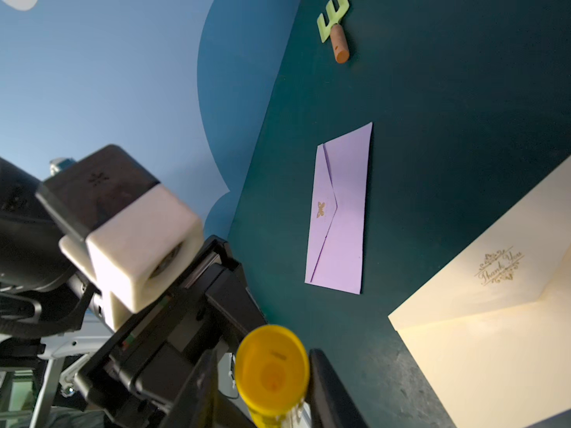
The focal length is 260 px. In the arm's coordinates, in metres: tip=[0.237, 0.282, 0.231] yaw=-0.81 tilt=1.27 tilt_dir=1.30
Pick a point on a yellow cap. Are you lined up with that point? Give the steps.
Yellow cap: pixel (271, 373)
Going straight down, the gripper lands at: (268, 369)
Gap right in the image ≈ 0.004 m
Gap up in the image ≈ -0.001 m
Image right, in the arm's axes = (cos(yaw), sin(yaw)) = (cos(-0.81), sin(-0.81)) = (0.689, -0.724)
Image up, in the arm's axes = (-sin(yaw), cos(yaw)) = (0.724, 0.689)
Move = gap right × image right + gap up × image up = 0.004 × (0.689, -0.724) + (-0.001) × (0.724, 0.689) = (0.002, -0.004) m
Target = tip + move = (0.237, 0.282) + (0.002, -0.004) = (0.239, 0.278) m
Distance to move = √(0.002² + (-0.004)²) = 0.004 m
Lined up (within 0.02 m)? 0.004 < 0.02, so yes
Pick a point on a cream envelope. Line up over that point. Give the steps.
Cream envelope: pixel (512, 326)
Going straight down, the gripper lands at: (268, 369)
Gap right in the image ≈ 0.007 m
Gap up in the image ≈ 0.028 m
Image right, in the arm's axes = (cos(yaw), sin(yaw)) = (cos(-0.81), sin(-0.81)) = (0.689, -0.724)
Image up, in the arm's axes = (-sin(yaw), cos(yaw)) = (0.724, 0.689)
Move = gap right × image right + gap up × image up = 0.007 × (0.689, -0.724) + 0.028 × (0.724, 0.689) = (0.025, 0.014) m
Target = tip + move = (0.237, 0.282) + (0.025, 0.014) = (0.262, 0.296) m
Distance to move = √(0.025² + 0.014²) = 0.029 m
Lined up already (within 0.02 m)? 0.029 ≥ 0.02, so no
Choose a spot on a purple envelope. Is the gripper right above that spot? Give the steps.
Purple envelope: pixel (338, 193)
Going straight down, the gripper lands at: (268, 369)
Gap right in the image ≈ -0.131 m (measured parallel to the ground, though from here the point appears right of the landing spot)
Gap up in the image ≈ 0.218 m
Image right, in the arm's axes = (cos(yaw), sin(yaw)) = (cos(-0.81), sin(-0.81)) = (0.689, -0.724)
Image up, in the arm's axes = (-sin(yaw), cos(yaw)) = (0.724, 0.689)
Move = gap right × image right + gap up × image up = -0.131 × (0.689, -0.724) + 0.218 × (0.724, 0.689) = (0.068, 0.245) m
Target = tip + move = (0.237, 0.282) + (0.068, 0.245) = (0.305, 0.527) m
Distance to move = √(0.068² + 0.245²) = 0.254 m
Lined up (within 0.02 m)? 0.254 ≥ 0.02, so no
